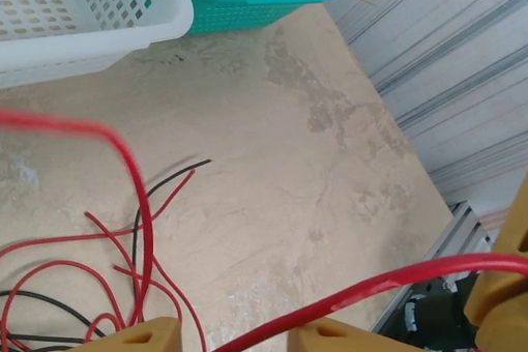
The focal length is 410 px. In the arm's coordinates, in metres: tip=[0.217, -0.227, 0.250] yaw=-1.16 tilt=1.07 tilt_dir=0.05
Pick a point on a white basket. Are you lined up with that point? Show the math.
White basket: pixel (2, 12)
Going straight down, the gripper lands at: (231, 331)
Offset right in the picture ≈ -0.094 m
Offset up in the picture ≈ 0.279 m
Picture right, in the arm's axes = (cos(yaw), sin(yaw)) = (cos(-1.16), sin(-1.16)) = (0.399, -0.917)
Picture up, in the arm's axes = (-sin(yaw), cos(yaw)) = (0.917, 0.399)
Move = offset right · picture right + offset up · picture up = -0.094 · (0.399, -0.917) + 0.279 · (0.917, 0.399) = (0.218, 0.198) m
New position = tip + move = (0.217, -0.227) + (0.218, 0.198) = (0.435, -0.029) m
Length of the move = √(0.218² + 0.198²) = 0.294 m
Lined up (within 0.02 m)? 0.294 ≥ 0.02, so no
